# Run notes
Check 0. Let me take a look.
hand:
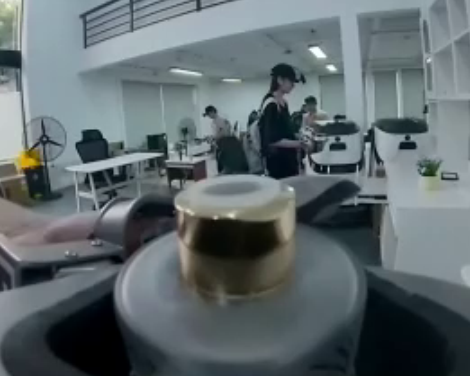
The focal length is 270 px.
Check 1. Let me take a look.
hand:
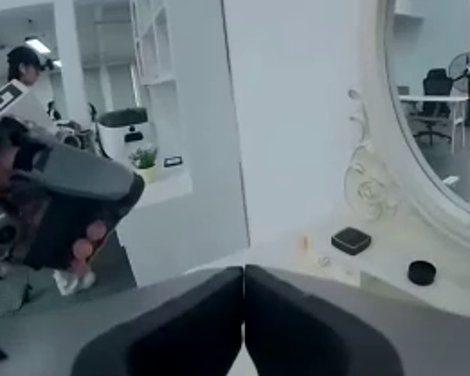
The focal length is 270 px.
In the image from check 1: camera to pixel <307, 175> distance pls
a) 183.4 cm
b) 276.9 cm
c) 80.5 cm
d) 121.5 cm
c) 80.5 cm

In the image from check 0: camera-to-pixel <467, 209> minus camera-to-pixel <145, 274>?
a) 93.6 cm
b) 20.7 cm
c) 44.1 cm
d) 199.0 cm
a) 93.6 cm

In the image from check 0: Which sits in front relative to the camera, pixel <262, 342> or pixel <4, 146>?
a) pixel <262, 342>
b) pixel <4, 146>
a) pixel <262, 342>

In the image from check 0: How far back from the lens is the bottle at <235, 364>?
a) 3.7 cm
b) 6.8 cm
b) 6.8 cm

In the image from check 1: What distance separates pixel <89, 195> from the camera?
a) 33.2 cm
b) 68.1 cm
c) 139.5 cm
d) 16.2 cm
d) 16.2 cm

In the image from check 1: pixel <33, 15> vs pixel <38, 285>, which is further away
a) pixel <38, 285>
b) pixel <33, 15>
b) pixel <33, 15>

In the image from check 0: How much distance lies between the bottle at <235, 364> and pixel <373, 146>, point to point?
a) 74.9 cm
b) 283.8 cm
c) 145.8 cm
b) 283.8 cm

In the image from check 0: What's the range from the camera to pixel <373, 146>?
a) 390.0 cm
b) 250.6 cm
b) 250.6 cm

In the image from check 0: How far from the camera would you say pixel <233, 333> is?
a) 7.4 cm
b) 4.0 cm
a) 7.4 cm

